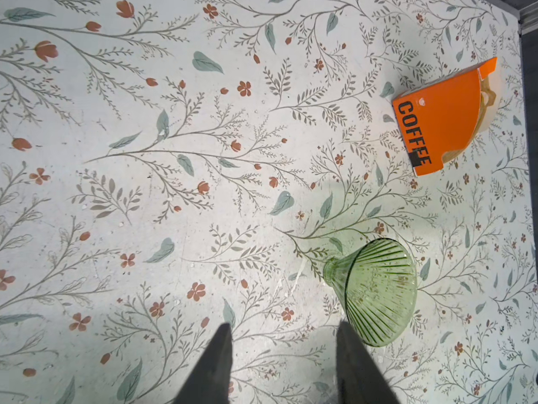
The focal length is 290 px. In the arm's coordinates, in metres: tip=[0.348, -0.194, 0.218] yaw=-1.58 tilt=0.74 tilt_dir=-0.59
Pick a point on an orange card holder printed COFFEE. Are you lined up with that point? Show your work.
Orange card holder printed COFFEE: pixel (442, 118)
Where the gripper would land if it went straight down: (183, 258)
Offset right in the picture ≈ 0.297 m
Offset up in the picture ≈ 0.152 m
Picture right, in the arm's axes = (cos(yaw), sin(yaw)) = (cos(-1.58), sin(-1.58)) = (-0.009, -1.000)
Picture up, in the arm's axes = (-sin(yaw), cos(yaw)) = (1.000, -0.009)
Move = offset right * picture right + offset up * picture up = 0.297 * (-0.009, -1.000) + 0.152 * (1.000, -0.009) = (0.149, -0.298) m
New position = tip + move = (0.348, -0.194) + (0.149, -0.298) = (0.497, -0.492) m
Length of the move = sqrt(0.149^2 + (-0.298)^2) = 0.333 m
Lined up (within 0.02 m)? 0.333 >= 0.02, so no
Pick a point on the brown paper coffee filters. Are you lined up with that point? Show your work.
Brown paper coffee filters: pixel (490, 95)
Where the gripper would land if it went straight down: (183, 258)
Offset right in the picture ≈ 0.330 m
Offset up in the picture ≈ 0.172 m
Picture right, in the arm's axes = (cos(yaw), sin(yaw)) = (cos(-1.58), sin(-1.58)) = (-0.009, -1.000)
Picture up, in the arm's axes = (-sin(yaw), cos(yaw)) = (1.000, -0.009)
Move = offset right * picture right + offset up * picture up = 0.330 * (-0.009, -1.000) + 0.172 * (1.000, -0.009) = (0.169, -0.332) m
New position = tip + move = (0.348, -0.194) + (0.169, -0.332) = (0.517, -0.526) m
Length of the move = sqrt(0.169^2 + (-0.332)^2) = 0.373 m
Lined up (within 0.02 m)? 0.373 >= 0.02, so no
